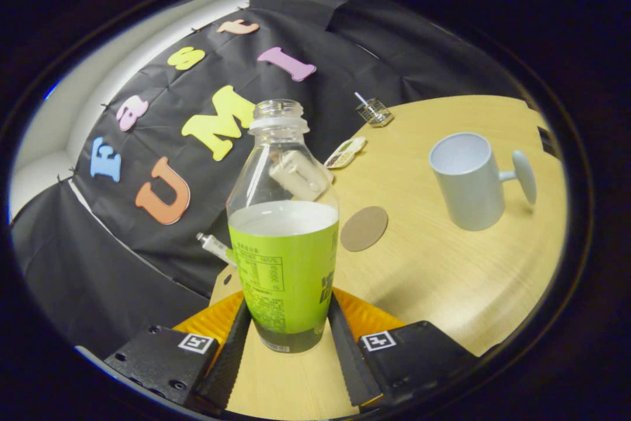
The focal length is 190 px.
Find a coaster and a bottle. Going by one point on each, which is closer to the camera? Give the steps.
Coaster: at (364, 228), depth ≈ 31.3 cm
Bottle: at (281, 205), depth ≈ 8.7 cm
Compare the depths: 8.7 < 31.3
Closer to the camera: bottle
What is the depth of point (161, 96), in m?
0.566
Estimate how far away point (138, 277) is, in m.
0.670
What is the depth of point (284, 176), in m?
0.089
